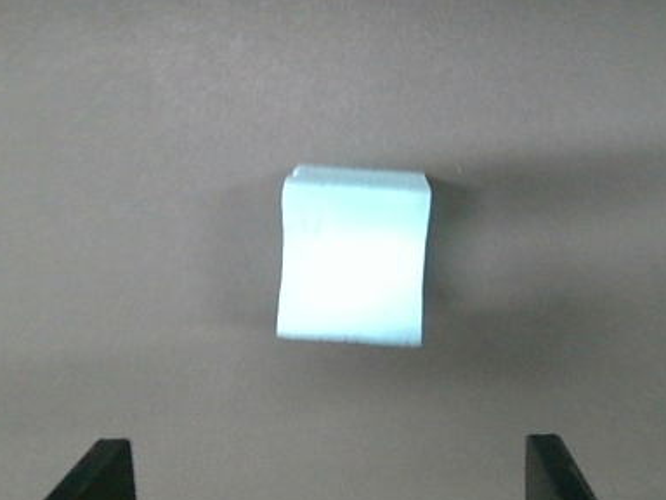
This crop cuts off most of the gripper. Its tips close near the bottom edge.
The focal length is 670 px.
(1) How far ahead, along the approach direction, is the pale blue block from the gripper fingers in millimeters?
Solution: About 102 mm, forward only.
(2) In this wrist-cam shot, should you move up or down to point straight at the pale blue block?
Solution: Up, in its own frame.
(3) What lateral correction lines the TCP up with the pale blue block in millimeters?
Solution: Something like 3 mm to the right.
